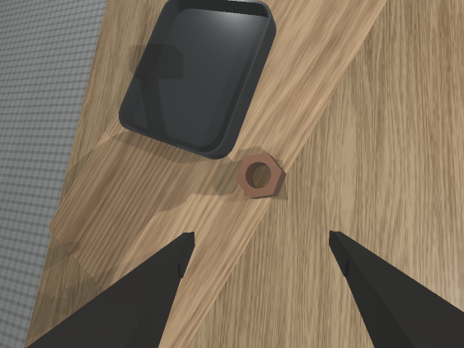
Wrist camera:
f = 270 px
(1) Along the approach direction, how far must the gripper still advance to reach the nut located at (249, 172), in centimetres? Format: JSON
Solution: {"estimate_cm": 10.7}
(2) Along the approach direction, how far must the gripper still advance to reach the tray located at (199, 72), in centimetres? Format: JSON
Solution: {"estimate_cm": 18.6}
(3) Along the approach direction, how far must the gripper still advance to reach the surface at (67, 275), in centimetres? Format: JSON
Solution: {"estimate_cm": 13.5}
(4) Along the approach direction, how far must the gripper still advance to reach the surface at (190, 17), in centimetres? Format: JSON
Solution: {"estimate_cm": 22.6}
(5) Along the approach direction, how far must the gripper still advance to reach the surface at (364, 25), in centimetres? Format: JSON
Solution: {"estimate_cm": 14.7}
